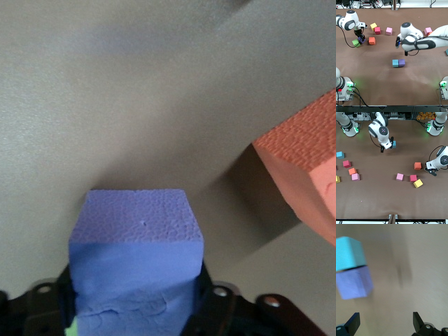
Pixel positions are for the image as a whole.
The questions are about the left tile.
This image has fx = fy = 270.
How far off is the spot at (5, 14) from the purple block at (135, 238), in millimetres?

Around 130 millimetres, point to point.

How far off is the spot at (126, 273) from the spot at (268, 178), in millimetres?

Around 111 millimetres, point to point.

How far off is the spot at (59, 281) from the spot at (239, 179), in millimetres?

Around 121 millimetres, point to point.

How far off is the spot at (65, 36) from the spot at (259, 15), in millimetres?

Around 105 millimetres, point to point.

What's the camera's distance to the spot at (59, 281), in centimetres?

12.0 centimetres.

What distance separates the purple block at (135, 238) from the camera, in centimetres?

Looks like 12.1 centimetres.

